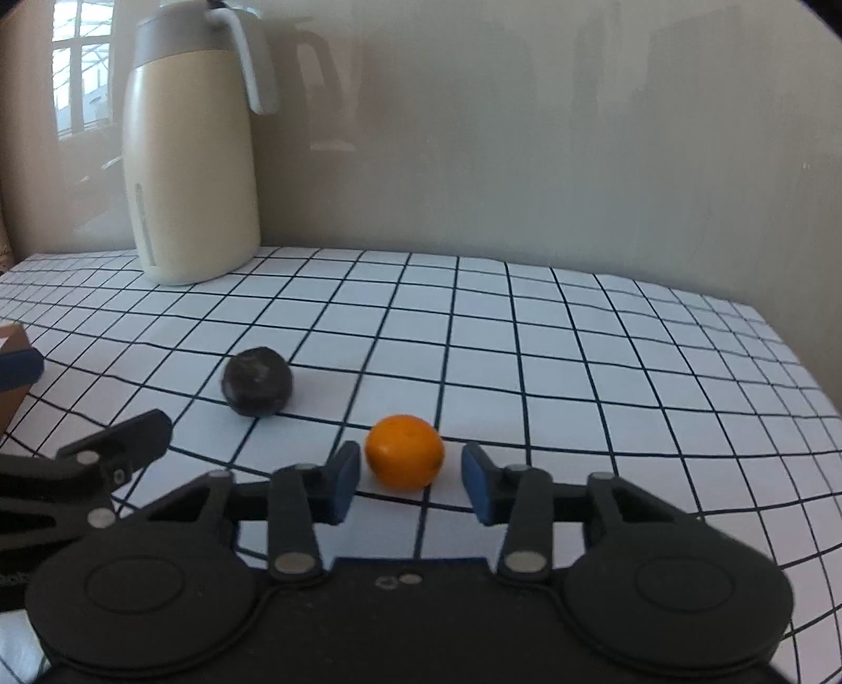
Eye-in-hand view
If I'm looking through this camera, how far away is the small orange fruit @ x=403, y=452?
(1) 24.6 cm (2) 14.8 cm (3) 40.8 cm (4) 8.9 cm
(2) 14.8 cm
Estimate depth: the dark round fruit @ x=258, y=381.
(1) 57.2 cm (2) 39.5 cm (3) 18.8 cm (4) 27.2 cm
(3) 18.8 cm
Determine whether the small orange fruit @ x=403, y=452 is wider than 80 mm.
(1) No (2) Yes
(1) No
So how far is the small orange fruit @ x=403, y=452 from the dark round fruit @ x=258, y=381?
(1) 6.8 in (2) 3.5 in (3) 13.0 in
(2) 3.5 in
